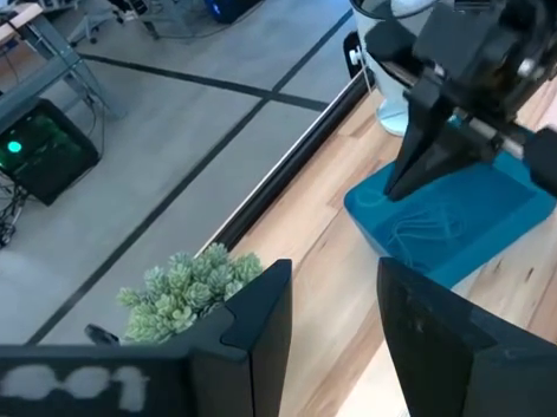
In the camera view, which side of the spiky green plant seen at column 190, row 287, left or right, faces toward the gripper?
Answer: Right.
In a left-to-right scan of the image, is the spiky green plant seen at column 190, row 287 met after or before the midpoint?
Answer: Before.
